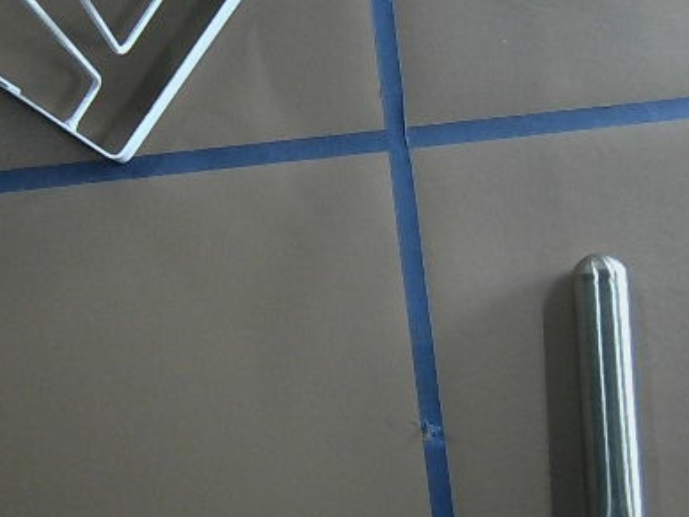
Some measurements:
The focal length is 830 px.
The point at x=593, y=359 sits 360 millimetres from the camera.
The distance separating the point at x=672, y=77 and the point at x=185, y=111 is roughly 224 millimetres.
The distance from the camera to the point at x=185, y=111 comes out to 370 millimetres.
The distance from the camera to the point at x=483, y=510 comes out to 370 millimetres.
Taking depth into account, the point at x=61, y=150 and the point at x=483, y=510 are 247 millimetres apart.
